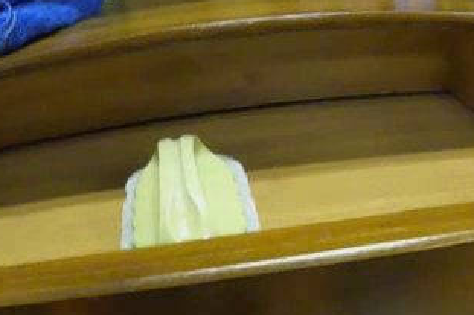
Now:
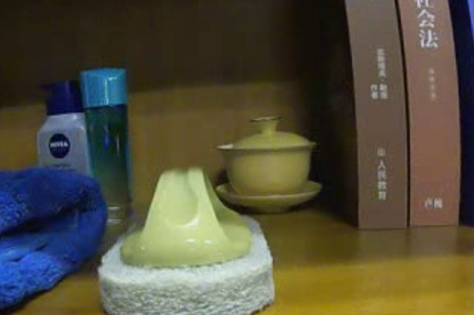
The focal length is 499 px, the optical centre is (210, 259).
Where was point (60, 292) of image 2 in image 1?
[80, 28]
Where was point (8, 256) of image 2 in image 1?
[43, 5]
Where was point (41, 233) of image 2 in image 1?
out of view
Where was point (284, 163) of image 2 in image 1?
out of view
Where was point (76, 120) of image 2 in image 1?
out of view
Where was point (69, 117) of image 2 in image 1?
out of view
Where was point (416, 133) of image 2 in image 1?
out of view
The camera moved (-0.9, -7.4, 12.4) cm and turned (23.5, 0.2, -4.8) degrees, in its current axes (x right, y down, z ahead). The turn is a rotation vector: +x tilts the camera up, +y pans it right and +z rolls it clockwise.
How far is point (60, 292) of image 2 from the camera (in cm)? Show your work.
In image 1: (80, 28)
Lens distortion: too large to triangulate
Estimated depth ≈ 23.2 cm
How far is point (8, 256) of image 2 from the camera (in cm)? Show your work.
In image 1: (43, 5)
Lens distortion: too large to triangulate
Estimated depth ≈ 22.1 cm
